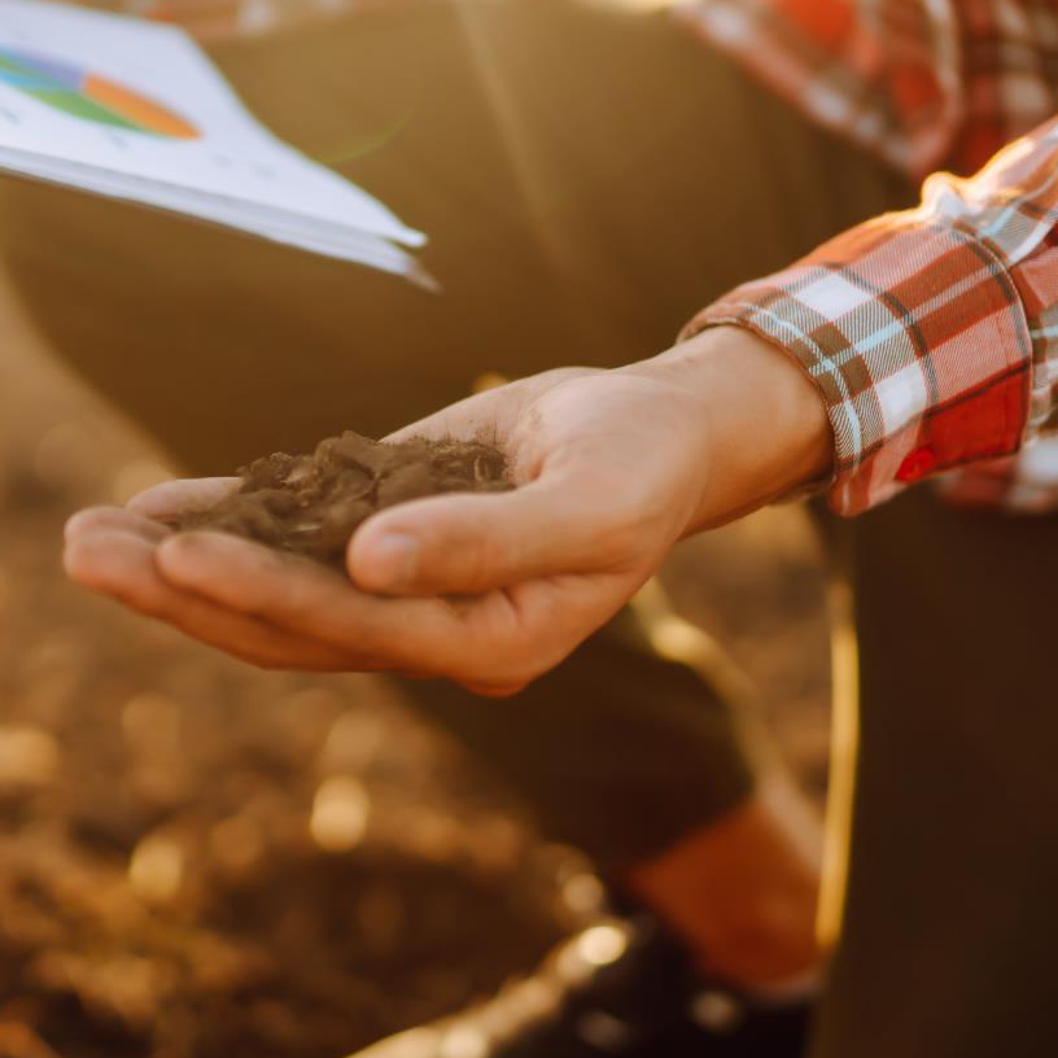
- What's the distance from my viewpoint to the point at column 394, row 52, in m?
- The depth is 0.640 m.
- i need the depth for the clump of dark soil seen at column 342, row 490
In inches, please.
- 14.7 in or so.
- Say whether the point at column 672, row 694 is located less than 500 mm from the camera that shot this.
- nope
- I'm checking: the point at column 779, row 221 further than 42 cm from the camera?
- yep
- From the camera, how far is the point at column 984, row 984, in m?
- 0.510 m.
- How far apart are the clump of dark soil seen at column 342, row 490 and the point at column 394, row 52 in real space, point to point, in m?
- 0.305 m or so.
